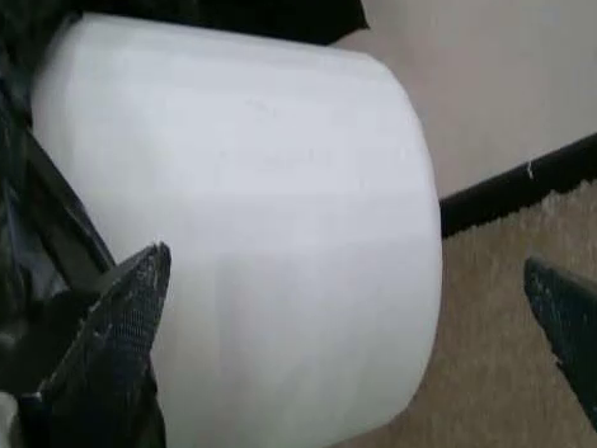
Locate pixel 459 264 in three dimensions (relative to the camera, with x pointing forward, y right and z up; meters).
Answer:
(0.579, 0.224, -0.043)

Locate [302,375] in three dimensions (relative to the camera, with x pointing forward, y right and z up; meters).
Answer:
(0.195, 0.002, -0.054)

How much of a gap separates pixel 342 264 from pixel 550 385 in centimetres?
37.1

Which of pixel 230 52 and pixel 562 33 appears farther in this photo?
pixel 562 33

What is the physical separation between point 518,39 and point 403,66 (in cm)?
11.3

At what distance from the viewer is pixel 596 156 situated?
49.4 centimetres

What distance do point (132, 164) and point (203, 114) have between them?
3.5cm

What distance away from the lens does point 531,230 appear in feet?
1.761

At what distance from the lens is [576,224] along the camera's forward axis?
50.4 centimetres

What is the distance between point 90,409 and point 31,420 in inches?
0.53

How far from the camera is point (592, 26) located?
401 millimetres

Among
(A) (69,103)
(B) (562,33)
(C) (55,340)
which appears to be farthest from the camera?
(B) (562,33)

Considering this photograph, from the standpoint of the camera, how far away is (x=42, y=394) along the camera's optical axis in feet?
0.216

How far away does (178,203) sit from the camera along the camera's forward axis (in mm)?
167

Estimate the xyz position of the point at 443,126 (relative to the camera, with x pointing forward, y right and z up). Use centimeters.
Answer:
(50.2, 17.3, 8.8)

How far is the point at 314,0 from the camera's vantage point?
0.390m

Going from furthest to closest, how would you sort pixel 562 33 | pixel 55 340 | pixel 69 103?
1. pixel 562 33
2. pixel 69 103
3. pixel 55 340

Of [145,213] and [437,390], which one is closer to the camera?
[145,213]

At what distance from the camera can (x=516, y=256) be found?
0.533 meters

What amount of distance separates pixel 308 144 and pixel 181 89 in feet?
0.195

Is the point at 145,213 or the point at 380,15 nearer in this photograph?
the point at 145,213

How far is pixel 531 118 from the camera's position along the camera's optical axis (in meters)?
0.478

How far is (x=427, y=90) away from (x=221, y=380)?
384mm
